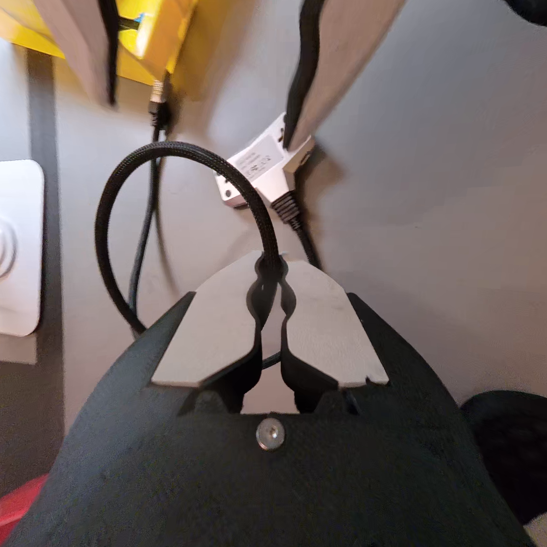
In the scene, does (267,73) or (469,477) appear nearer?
(469,477)

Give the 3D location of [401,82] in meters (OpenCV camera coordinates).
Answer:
(0.110, -0.164, 0.203)

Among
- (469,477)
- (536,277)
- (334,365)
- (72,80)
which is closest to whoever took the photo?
(469,477)

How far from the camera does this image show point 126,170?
11.9cm

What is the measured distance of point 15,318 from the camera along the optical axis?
0.313m

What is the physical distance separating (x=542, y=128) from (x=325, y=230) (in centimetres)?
17.6

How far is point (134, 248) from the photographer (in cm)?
27.3

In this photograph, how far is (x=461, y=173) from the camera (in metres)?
0.195

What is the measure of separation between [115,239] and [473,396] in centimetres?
38.4

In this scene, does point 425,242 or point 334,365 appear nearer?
point 334,365

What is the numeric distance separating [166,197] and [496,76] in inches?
12.25

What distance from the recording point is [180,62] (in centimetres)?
25.3

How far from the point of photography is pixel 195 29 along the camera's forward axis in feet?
0.813

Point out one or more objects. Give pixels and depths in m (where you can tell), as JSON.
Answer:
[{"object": "braided black cable", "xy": [111, 201]}, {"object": "yellow bin", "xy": [160, 32], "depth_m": 0.208}, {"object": "ribbed black plug", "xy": [285, 206], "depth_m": 0.212}, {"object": "white switch", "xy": [258, 174], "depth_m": 0.213}, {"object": "white tray", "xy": [9, 248], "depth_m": 0.307}]

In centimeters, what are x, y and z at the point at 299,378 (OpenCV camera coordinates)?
(0.8, 3.1, 7.2)

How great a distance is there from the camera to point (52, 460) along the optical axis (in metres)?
0.307

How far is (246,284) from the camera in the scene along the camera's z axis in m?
0.100

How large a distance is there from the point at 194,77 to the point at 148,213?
151 mm
